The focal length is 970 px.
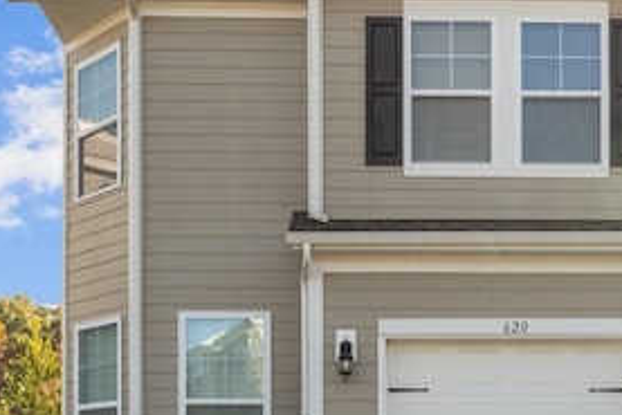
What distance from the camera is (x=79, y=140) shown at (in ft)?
36.9

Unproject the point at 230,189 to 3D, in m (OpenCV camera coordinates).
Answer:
(-0.84, -0.18, 10.37)

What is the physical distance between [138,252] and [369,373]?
9.28 feet

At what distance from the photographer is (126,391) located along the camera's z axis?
10284 mm

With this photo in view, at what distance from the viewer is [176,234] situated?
34.1 ft

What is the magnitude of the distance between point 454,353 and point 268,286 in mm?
2137

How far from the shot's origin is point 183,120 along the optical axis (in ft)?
34.3

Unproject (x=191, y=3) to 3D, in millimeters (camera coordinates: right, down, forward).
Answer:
(-1239, -2142, 10498)

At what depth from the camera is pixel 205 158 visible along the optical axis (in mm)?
10436

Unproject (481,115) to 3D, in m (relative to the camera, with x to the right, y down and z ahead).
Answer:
(1.71, -0.92, 9.71)

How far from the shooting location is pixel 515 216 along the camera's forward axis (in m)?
9.53

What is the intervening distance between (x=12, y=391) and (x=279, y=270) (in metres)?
12.9

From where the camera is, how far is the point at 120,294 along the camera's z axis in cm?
1046

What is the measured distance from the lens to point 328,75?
32.1 feet

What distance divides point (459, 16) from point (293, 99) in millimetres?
1950

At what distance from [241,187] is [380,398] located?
8.93 feet

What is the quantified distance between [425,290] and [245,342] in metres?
2.10

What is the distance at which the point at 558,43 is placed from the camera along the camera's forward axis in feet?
32.0
